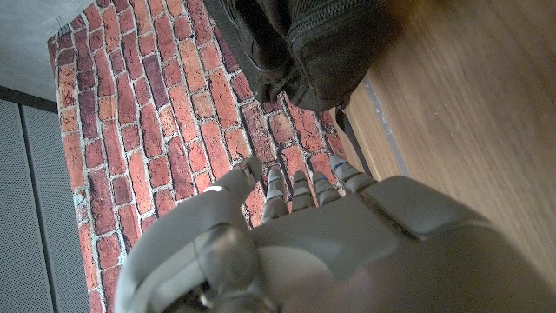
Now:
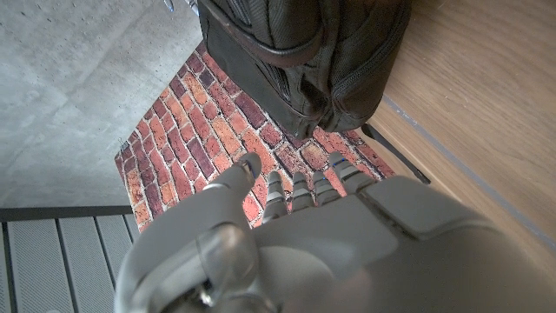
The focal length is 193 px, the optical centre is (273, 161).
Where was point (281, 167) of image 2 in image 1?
[243, 127]
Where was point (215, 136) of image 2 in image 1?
[179, 63]
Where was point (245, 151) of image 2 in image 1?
[208, 94]
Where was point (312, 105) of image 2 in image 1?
[263, 52]
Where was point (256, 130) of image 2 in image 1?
[228, 75]
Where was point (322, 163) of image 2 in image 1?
[287, 138]
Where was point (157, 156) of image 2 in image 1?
[104, 60]
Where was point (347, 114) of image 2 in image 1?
[312, 88]
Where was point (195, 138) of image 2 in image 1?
[154, 55]
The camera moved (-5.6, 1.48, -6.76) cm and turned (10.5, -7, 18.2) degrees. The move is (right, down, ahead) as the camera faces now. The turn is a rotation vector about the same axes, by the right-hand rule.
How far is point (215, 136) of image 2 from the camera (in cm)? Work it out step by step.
Match in image 1: (179, 63)
Lens distortion: small, but non-square pixels can throw off triangulation
Estimated depth ≈ 79.6 cm
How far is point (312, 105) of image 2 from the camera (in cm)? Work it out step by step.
Match in image 1: (263, 52)
Lens distortion: small, but non-square pixels can throw off triangulation
Estimated depth ≈ 24.8 cm
